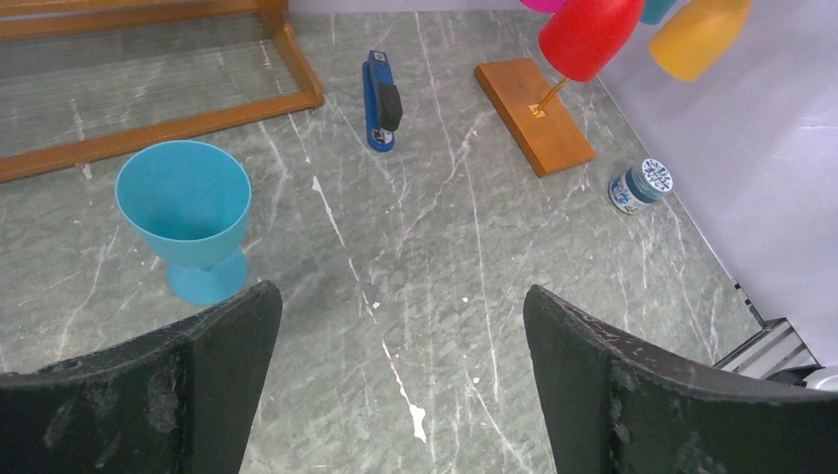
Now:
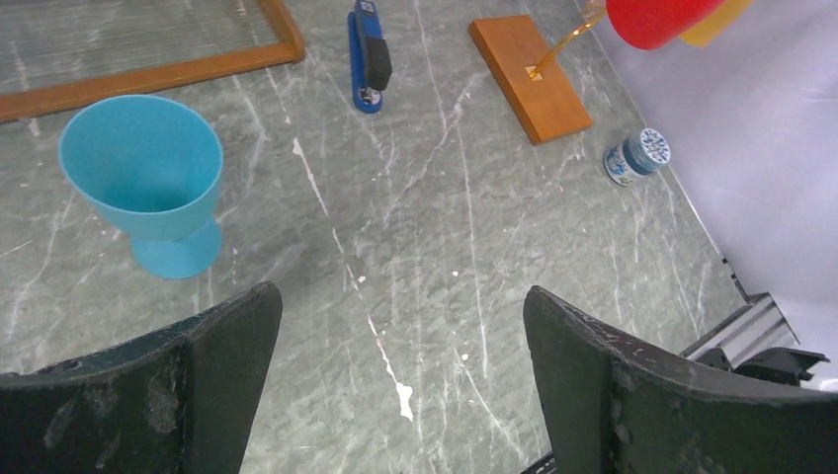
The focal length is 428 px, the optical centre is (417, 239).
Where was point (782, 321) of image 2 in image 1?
[802, 347]
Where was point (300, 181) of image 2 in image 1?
[319, 214]
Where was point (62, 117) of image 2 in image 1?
[111, 162]
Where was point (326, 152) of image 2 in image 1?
[343, 188]
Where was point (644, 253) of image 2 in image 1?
[653, 279]
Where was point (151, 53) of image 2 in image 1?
[188, 104]
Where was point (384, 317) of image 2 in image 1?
[398, 341]
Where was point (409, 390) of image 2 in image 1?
[422, 412]
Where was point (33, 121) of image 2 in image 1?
[86, 166]
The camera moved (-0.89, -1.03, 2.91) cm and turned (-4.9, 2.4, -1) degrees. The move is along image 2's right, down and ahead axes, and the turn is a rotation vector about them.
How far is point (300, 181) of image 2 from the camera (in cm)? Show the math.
Match in image 1: (319, 214)
Lens distortion: small
Without the rotation = (319, 214) rotated by (4.9, -2.4, 1) degrees = (300, 175)
Shift in y = 175 - 181 = -6 px, too small to triangulate
Depth by eye: about 46.5 cm
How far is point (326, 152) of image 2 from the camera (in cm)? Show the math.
Match in image 1: (343, 188)
Lens distortion: small
Without the rotation = (343, 188) rotated by (4.9, -2.4, 1) degrees = (324, 148)
Shift in y = 148 - 152 = -4 px, too small to triangulate
Depth by eye: about 48.9 cm
